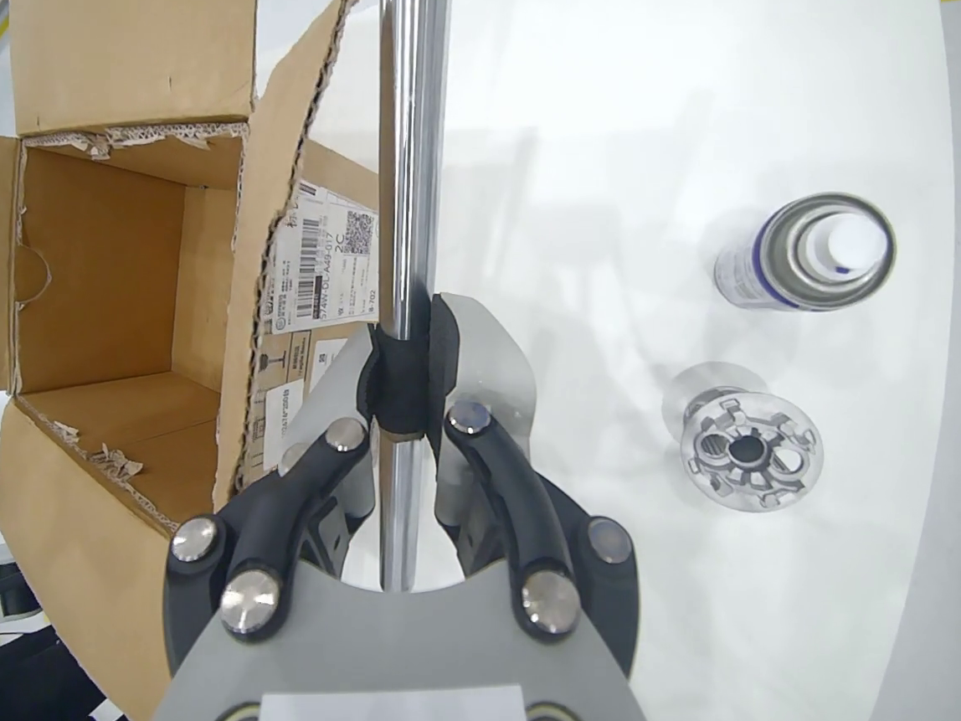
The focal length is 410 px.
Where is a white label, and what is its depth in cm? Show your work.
Position in the image: (459, 717)
Endpoints: (259, 717), (526, 717)
Apparent size = 526 - 259 = 267 px
Actual size ≈ 3.5 cm
Distance = focal length · actual size / apparent size = 410 · 3.5 / 267 = 5.4 cm
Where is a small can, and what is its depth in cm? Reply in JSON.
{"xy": [824, 250], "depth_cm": 13.2}
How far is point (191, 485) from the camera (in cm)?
28.3
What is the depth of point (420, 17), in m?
0.085
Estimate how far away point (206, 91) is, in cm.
19.3
